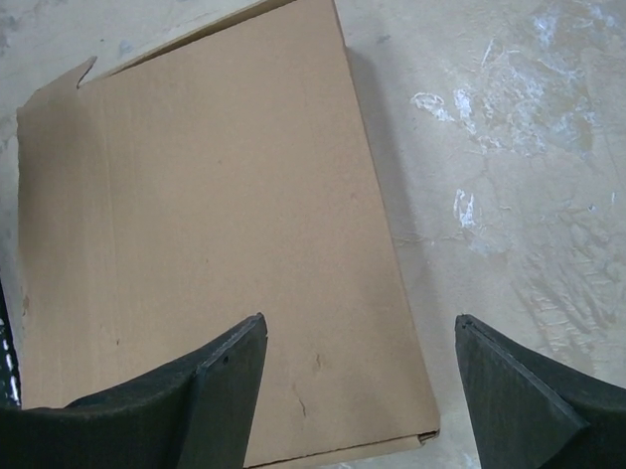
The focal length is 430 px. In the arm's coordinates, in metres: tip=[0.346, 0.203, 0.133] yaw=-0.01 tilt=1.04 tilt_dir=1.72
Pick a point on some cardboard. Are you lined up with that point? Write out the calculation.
Cardboard: pixel (202, 213)
Going straight down, the gripper lands at: (394, 316)
Offset right in the picture ≈ -0.111 m
Offset up in the picture ≈ 0.058 m
Picture right, in the arm's axes = (cos(yaw), sin(yaw)) = (cos(-0.01), sin(-0.01)) = (1.000, -0.010)
Picture up, in the arm's axes = (-sin(yaw), cos(yaw)) = (0.010, 1.000)
Move = offset right · picture right + offset up · picture up = -0.111 · (1.000, -0.010) + 0.058 · (0.010, 1.000) = (-0.110, 0.059) m
Goal = tip + move = (0.346, 0.203) + (-0.110, 0.059) = (0.236, 0.262) m
Distance to move = √((-0.110)² + 0.059²) = 0.125 m
Lined up (within 0.02 m)? 0.125 ≥ 0.02, so no
